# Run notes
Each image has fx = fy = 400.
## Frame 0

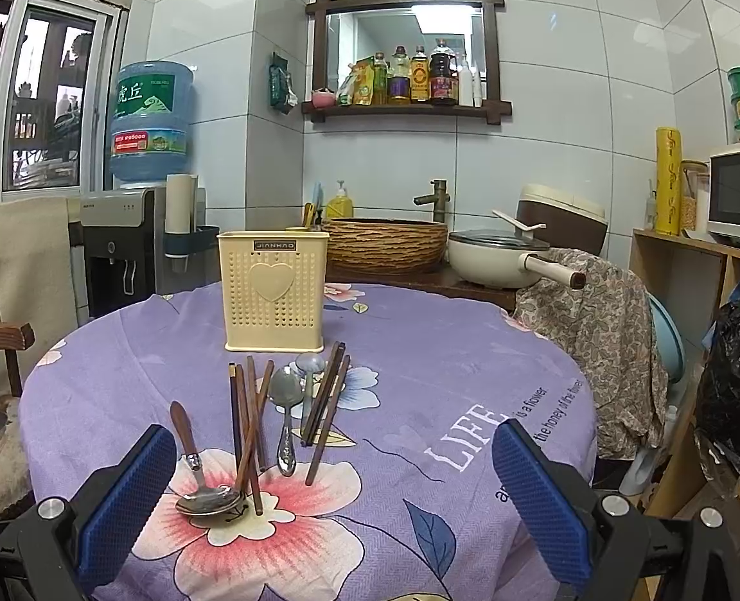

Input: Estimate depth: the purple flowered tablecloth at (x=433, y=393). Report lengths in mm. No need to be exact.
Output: 403 millimetres
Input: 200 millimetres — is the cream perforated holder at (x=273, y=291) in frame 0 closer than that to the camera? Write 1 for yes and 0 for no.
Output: 0
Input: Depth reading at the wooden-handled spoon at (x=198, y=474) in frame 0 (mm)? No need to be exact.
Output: 257 millimetres
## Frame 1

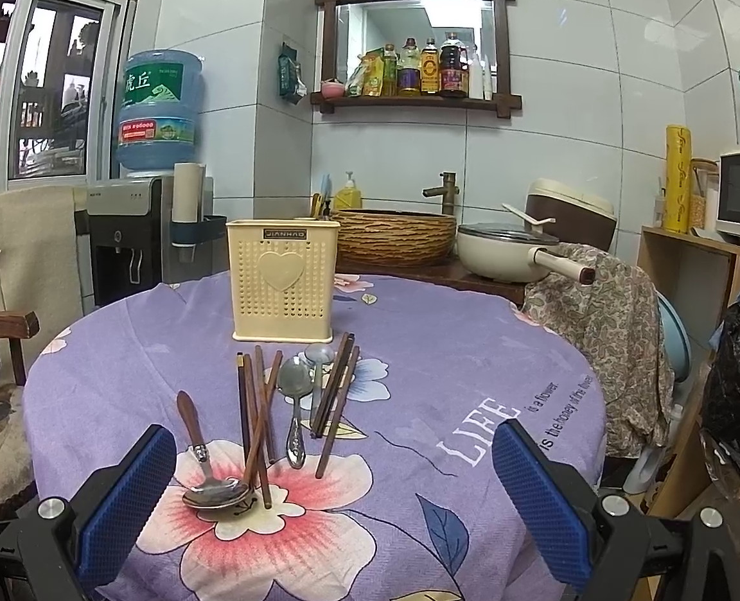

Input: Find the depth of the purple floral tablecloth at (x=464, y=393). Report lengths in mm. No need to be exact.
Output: 385 millimetres
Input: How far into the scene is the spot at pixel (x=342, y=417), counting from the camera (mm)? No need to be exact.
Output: 344 millimetres
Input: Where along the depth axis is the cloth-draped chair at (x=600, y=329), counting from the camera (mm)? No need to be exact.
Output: 881 millimetres
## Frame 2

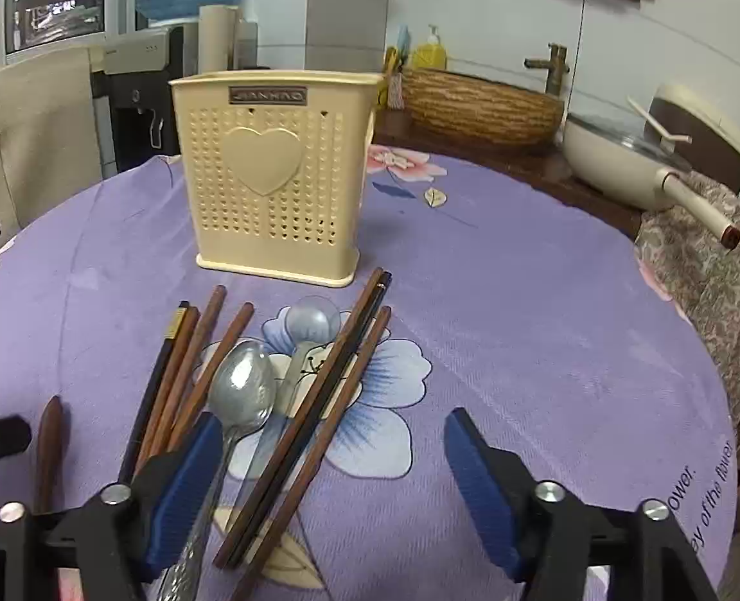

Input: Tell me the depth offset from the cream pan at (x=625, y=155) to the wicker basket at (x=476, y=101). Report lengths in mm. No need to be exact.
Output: 130 millimetres
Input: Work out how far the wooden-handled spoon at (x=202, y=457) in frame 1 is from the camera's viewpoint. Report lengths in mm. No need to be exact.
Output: 258 millimetres
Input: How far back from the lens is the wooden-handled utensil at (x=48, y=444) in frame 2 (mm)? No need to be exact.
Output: 147 millimetres
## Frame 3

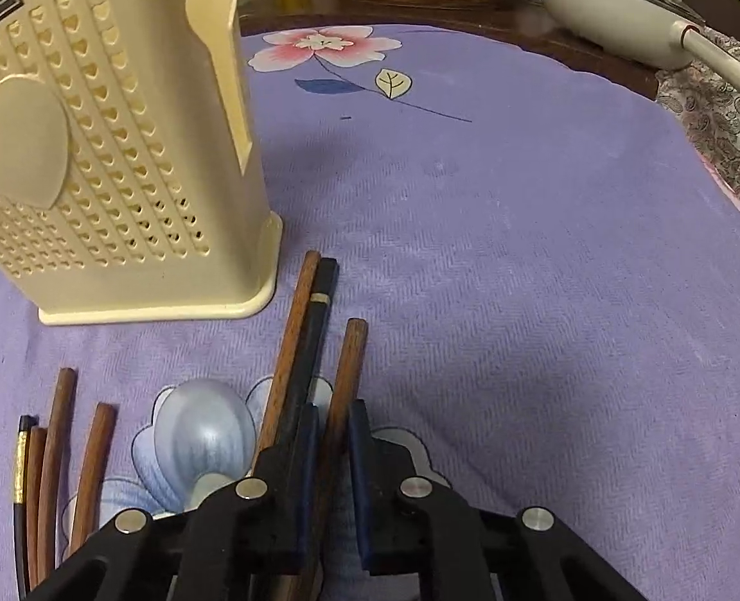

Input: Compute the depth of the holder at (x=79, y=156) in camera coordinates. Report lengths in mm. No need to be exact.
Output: 86 millimetres
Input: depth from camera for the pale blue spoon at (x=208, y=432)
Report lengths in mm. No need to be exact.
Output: 125 millimetres
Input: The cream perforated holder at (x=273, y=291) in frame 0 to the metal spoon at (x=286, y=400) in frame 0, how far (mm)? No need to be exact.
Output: 167 millimetres
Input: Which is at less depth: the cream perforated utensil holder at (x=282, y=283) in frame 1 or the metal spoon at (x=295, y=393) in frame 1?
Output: the metal spoon
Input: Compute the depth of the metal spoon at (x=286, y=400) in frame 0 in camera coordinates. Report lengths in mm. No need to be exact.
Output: 376 millimetres
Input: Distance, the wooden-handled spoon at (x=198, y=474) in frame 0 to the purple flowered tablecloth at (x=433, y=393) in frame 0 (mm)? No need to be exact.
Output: 246 millimetres
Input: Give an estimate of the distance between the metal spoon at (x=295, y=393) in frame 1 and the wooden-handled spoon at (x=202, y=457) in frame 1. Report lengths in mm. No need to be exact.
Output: 129 millimetres
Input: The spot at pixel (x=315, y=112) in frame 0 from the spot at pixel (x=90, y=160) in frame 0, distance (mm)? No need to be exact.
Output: 845 millimetres
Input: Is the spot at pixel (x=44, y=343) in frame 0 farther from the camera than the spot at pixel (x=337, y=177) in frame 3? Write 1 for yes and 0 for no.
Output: 1
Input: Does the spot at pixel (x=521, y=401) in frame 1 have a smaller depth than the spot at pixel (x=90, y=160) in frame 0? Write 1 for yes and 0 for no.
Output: 1
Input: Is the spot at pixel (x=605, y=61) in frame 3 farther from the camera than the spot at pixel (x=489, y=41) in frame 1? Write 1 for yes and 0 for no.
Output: 0
